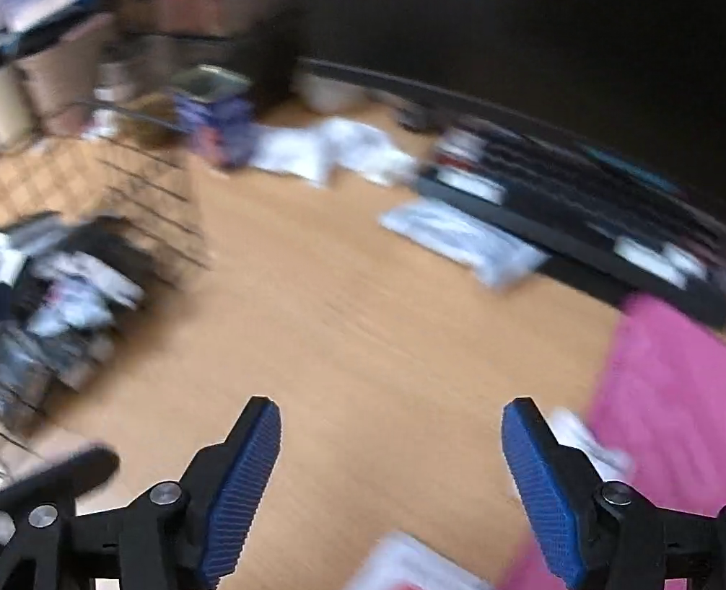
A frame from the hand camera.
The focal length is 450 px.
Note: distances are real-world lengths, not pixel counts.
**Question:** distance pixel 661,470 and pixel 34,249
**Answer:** 18.8 in

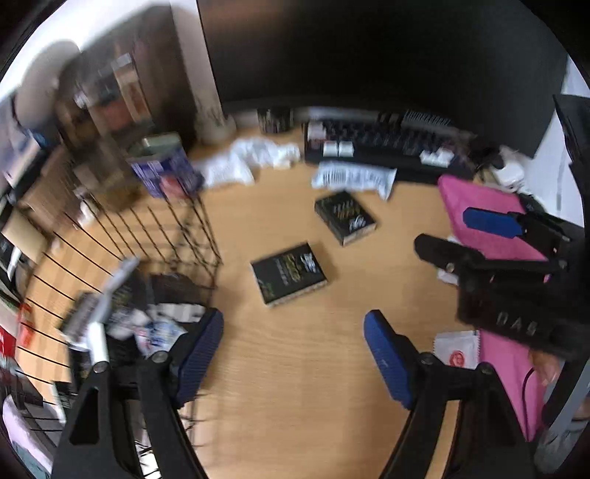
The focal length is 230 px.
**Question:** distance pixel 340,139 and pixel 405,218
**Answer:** 6.3 in

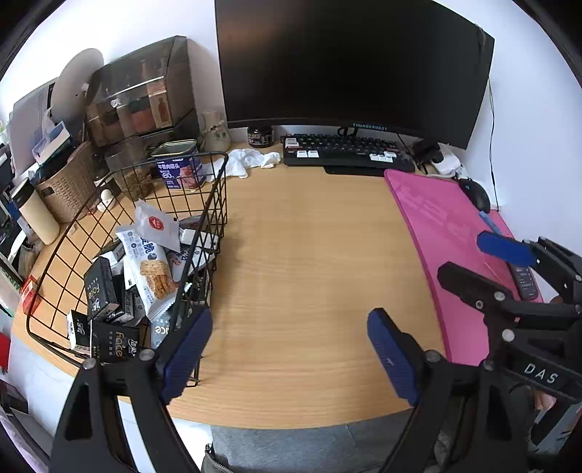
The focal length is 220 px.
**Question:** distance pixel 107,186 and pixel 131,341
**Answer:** 15.1 in

